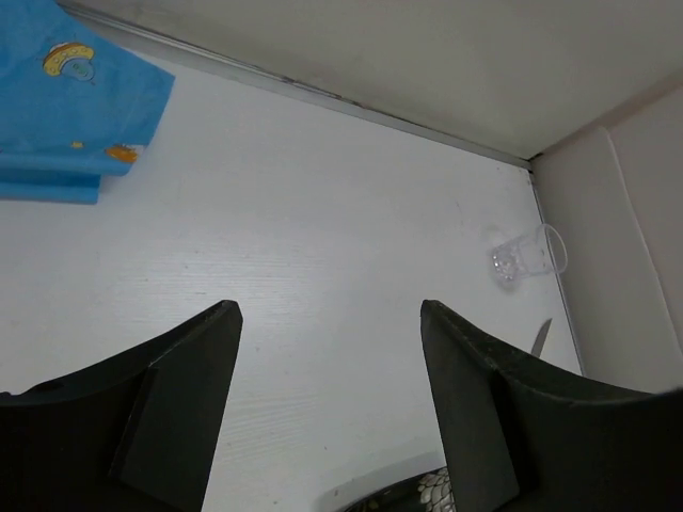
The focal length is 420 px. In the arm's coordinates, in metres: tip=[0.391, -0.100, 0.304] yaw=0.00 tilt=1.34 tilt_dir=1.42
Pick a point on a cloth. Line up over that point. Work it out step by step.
Cloth: at (83, 101)
Where the gripper would land: (158, 387)
Offset right in the picture ≈ -0.115 m
Offset up in the picture ≈ 0.258 m
Picture right, in the arm's axes = (cos(yaw), sin(yaw)) = (cos(0.00), sin(0.00)) = (1.000, 0.000)
Picture up, in the arm's axes = (-sin(yaw), cos(yaw)) = (0.000, 1.000)
Move = offset right × picture right + offset up × picture up = -0.115 × (1.000, 0.000) + 0.258 × (0.000, 1.000) = (-0.115, 0.258) m
Target = tip + move = (0.391, -0.100) + (-0.115, 0.258) = (0.276, 0.158) m
Distance to move = √((-0.115)² + 0.258²) = 0.282 m
Lined up before moving (within 0.02 m)? 0.282 ≥ 0.02, so no
